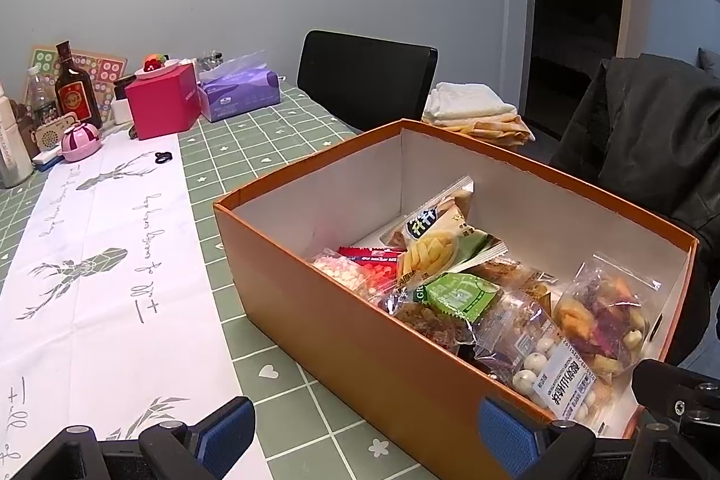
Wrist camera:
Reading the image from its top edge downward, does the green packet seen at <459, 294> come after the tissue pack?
Yes.
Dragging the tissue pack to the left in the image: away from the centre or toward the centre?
Away from the centre.
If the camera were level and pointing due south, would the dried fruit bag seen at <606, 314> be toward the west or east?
West.
